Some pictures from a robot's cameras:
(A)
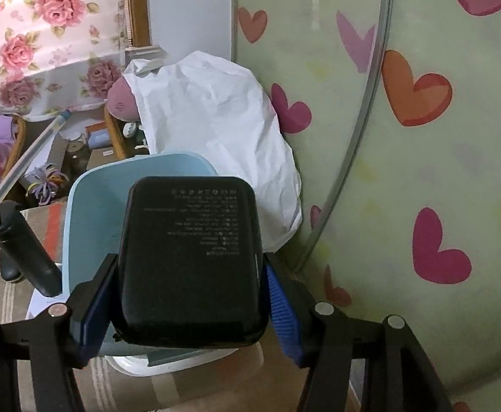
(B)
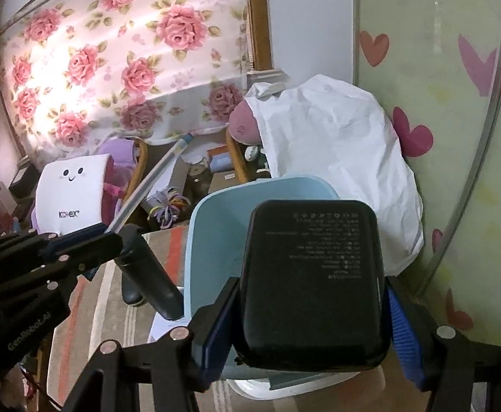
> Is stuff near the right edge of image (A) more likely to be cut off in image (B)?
yes
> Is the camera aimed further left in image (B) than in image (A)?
yes
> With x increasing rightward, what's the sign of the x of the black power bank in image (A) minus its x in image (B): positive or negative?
negative
